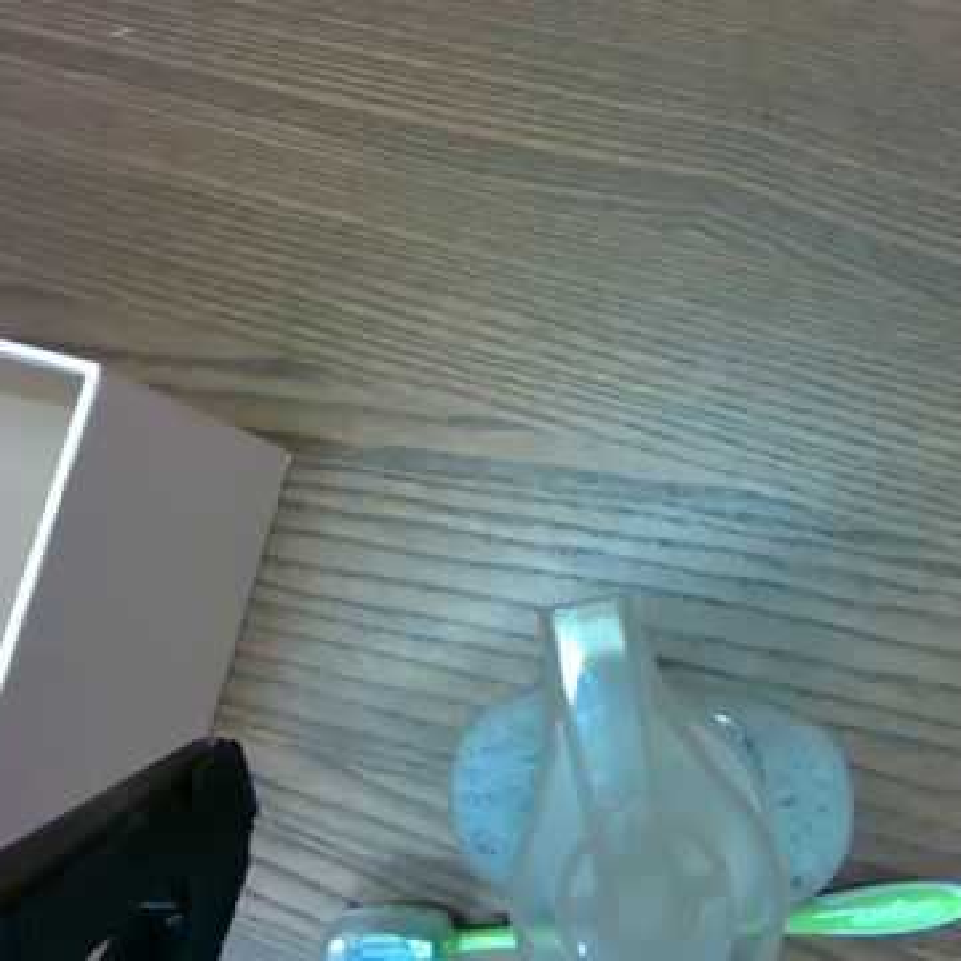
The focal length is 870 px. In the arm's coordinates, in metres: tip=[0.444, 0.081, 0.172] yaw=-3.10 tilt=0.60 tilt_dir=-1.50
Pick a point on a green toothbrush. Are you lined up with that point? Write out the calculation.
Green toothbrush: pixel (890, 908)
Going straight down, the gripper lands at: (624, 684)
Error right in the image ~ 0.077 m
Error up in the image ~ -0.063 m
Image right, in the arm's axes = (cos(yaw), sin(yaw)) = (cos(-3.10), sin(-3.10)) = (-0.999, -0.042)
Image up, in the arm's axes = (-sin(yaw), cos(yaw)) = (0.042, -0.999)
Move = error right * image right + error up * image up = 0.077 * (-0.999, -0.042) + (-0.063) * (0.042, -0.999) = (-0.080, 0.060) m
Target = tip + move = (0.444, 0.081) + (-0.080, 0.060) = (0.364, 0.141) m
Length of the move = sqrt((-0.080)**2 + 0.060**2) = 0.100 m
Lined up (within 0.02 m)? 0.100 >= 0.02, so no
